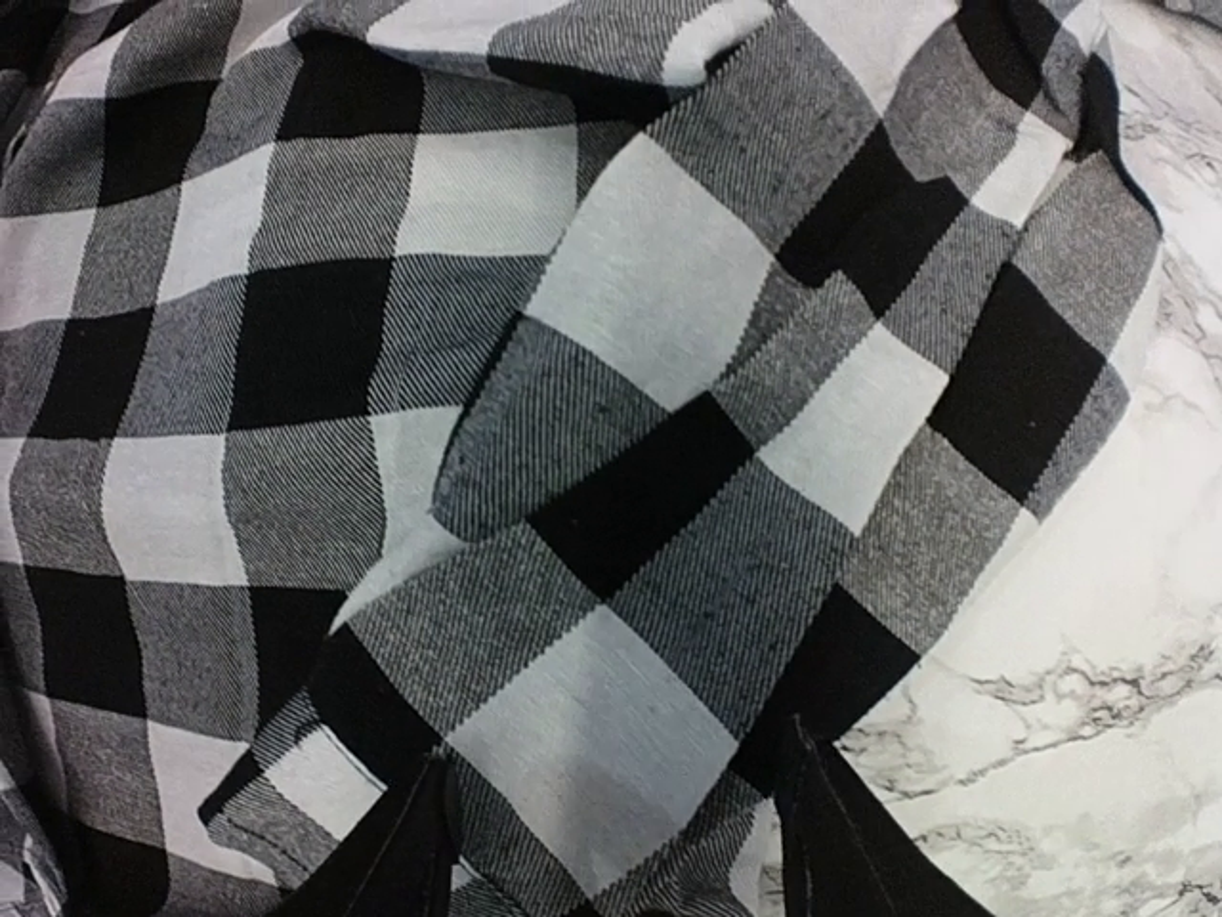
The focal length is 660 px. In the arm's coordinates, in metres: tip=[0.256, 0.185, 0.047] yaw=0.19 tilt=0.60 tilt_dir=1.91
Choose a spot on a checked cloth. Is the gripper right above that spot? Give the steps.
Checked cloth: at (548, 392)
Spot straight below the gripper: (608, 764)
Gap right in the picture: about -0.010 m
Gap up in the picture: about 0.065 m
Picture right, in the arm's axes = (cos(yaw), sin(yaw)) = (cos(0.19), sin(0.19)) = (0.982, 0.189)
Picture up, in the arm's axes = (-sin(yaw), cos(yaw)) = (-0.189, 0.982)
Move = gap right * picture right + gap up * picture up = -0.010 * (0.982, 0.189) + 0.065 * (-0.189, 0.982) = (-0.022, 0.062) m
Target = tip + move = (0.256, 0.185) + (-0.022, 0.062) = (0.234, 0.247) m
Length of the move = sqrt((-0.022)^2 + 0.062^2) = 0.066 m
Lined up (within 0.02 m)? 0.066 >= 0.02, so no
